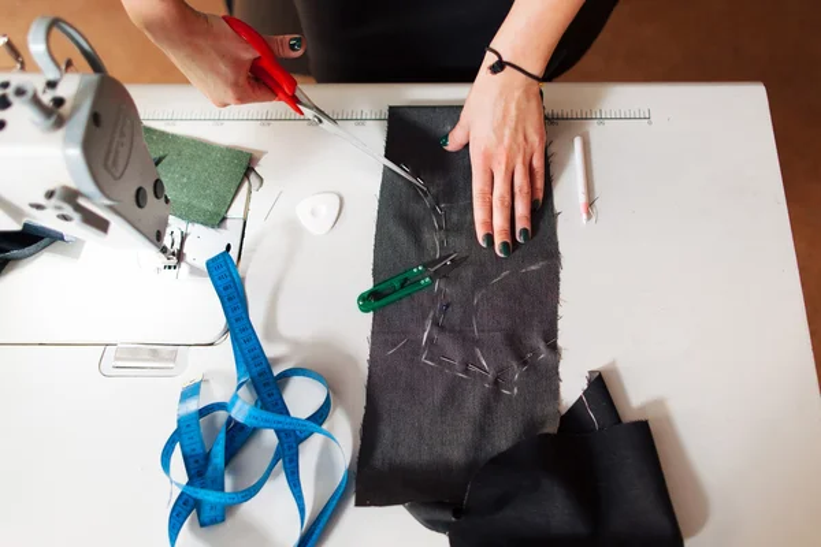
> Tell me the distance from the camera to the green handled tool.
It's 777 mm away.
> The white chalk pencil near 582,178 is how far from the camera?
I'd estimate 809 mm.
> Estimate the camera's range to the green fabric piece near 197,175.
I'd estimate 827 mm.
